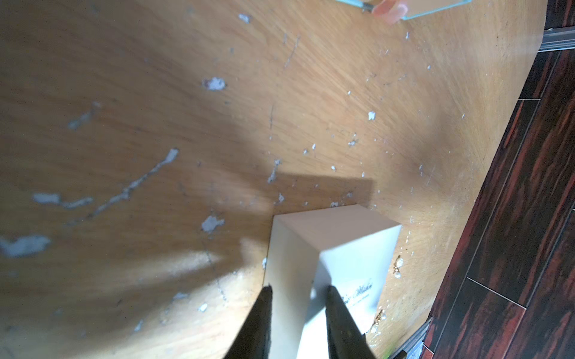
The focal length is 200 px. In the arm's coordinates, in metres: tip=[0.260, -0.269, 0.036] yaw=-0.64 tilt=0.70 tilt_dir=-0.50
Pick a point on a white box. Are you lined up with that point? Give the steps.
White box: at (326, 242)
Where the gripper would land if it went straight down: (292, 294)
Gap right in the picture ≈ 0.014 m
Gap up in the picture ≈ 0.025 m
Picture right, in the arm's axes = (cos(yaw), sin(yaw)) = (cos(-0.64), sin(-0.64)) = (0.802, -0.597)
Picture up, in the arm's axes = (-sin(yaw), cos(yaw)) = (0.597, 0.802)
Move = gap right · picture right + gap up · picture up = 0.014 · (0.802, -0.597) + 0.025 · (0.597, 0.802) = (0.026, 0.012) m
Goal = tip + move = (0.260, -0.269) + (0.026, 0.012) = (0.286, -0.257) m
Distance to move = √(0.026² + 0.012²) = 0.029 m
Lined up (within 0.02 m)? 0.029 ≥ 0.02, so no
